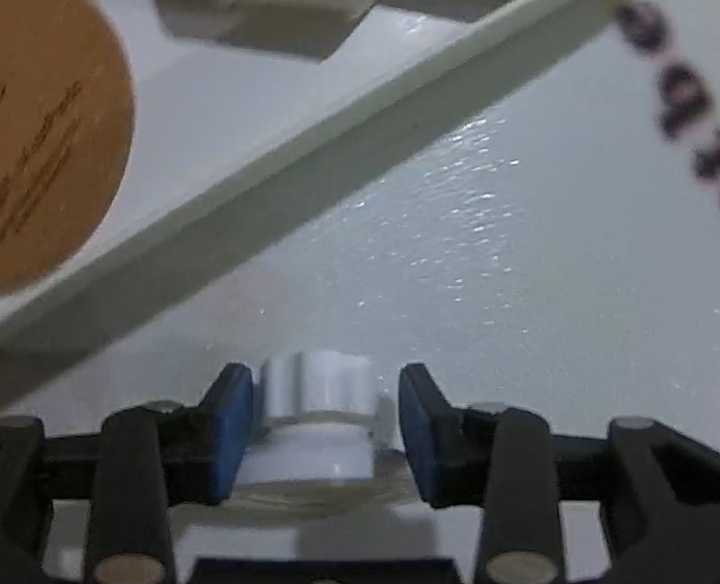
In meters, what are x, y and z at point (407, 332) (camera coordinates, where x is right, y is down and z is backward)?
(0.013, 0.011, -0.184)

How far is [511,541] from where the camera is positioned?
6.5 cm

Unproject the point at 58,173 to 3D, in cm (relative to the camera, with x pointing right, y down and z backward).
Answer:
(-7.9, -3.0, -16.2)

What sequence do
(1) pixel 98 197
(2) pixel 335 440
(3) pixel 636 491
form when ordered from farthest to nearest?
(1) pixel 98 197, (2) pixel 335 440, (3) pixel 636 491

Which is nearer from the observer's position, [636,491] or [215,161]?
[636,491]

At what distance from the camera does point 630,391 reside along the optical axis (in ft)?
0.634

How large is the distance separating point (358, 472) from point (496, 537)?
60 mm

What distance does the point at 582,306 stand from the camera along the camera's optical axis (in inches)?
7.54

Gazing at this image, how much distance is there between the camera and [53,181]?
0.162 metres

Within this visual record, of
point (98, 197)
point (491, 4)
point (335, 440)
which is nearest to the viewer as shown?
point (335, 440)

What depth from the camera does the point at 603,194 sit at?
0.193 meters

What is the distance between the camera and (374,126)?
0.184 m

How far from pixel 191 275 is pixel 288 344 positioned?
3.2cm

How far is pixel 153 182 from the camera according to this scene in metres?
0.173

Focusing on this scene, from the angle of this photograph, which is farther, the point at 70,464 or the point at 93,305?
the point at 93,305

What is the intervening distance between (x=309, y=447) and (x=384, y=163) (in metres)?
0.090

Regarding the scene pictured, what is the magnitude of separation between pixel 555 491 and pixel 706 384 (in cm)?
15.2

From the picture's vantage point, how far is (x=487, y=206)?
7.40 inches

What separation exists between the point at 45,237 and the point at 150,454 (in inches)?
4.08

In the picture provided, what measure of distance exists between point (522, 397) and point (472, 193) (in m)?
0.061

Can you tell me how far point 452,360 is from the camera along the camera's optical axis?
0.610ft

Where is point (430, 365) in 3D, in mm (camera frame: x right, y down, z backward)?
(19, 21, -185)

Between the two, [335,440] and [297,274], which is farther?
[297,274]
